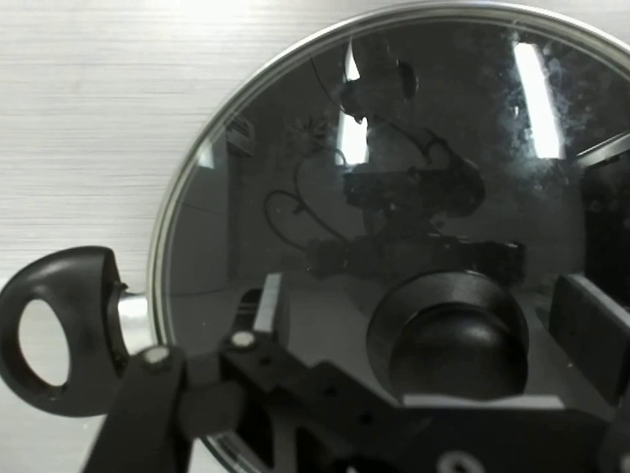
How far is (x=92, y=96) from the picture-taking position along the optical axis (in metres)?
0.298

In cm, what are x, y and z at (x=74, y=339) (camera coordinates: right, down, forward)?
(-11.1, 4.8, 22.6)

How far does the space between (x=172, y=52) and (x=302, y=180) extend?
0.152 metres

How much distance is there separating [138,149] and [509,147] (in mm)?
224

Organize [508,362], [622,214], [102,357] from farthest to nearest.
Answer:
[102,357], [622,214], [508,362]

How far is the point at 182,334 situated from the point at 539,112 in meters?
0.177

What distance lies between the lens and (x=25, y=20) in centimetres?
29.0

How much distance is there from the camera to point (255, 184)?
0.199 metres

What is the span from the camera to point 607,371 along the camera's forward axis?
0.421ft

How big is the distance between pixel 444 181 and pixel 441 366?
0.069 m

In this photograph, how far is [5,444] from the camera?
0.368 m

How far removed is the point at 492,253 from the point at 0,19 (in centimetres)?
30.7

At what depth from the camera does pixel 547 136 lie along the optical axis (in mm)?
172

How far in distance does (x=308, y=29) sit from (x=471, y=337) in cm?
20.6

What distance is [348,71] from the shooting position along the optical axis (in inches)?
7.14

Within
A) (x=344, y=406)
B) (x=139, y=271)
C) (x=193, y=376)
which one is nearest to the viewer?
(x=344, y=406)

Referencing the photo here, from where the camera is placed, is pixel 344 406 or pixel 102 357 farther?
pixel 102 357

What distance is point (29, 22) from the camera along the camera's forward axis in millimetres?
290

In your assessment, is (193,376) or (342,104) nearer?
(193,376)

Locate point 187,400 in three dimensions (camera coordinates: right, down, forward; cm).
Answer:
(-2.8, 3.6, 10.6)

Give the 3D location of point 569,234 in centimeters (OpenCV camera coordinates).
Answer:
(9.5, -0.1, 17.7)

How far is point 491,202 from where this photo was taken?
0.180m
